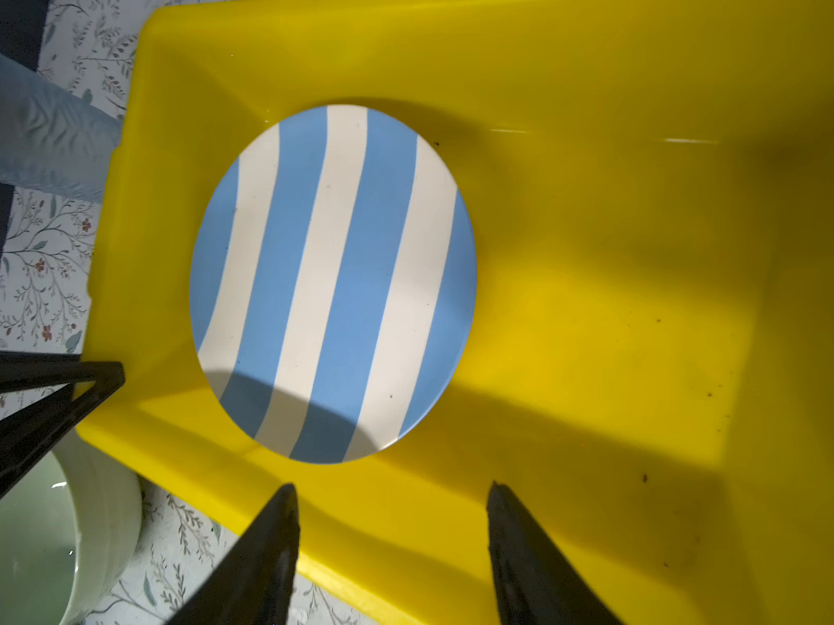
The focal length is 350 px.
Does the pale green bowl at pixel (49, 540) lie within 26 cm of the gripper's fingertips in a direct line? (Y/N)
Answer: N
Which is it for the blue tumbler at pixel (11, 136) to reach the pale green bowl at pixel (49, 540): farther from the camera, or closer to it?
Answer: Farther
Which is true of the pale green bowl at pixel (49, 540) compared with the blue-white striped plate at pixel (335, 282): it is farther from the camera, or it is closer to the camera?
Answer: Farther
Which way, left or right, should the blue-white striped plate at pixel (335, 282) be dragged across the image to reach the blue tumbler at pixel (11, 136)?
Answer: Left
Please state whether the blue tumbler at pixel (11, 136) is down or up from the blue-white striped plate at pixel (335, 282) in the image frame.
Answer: Up
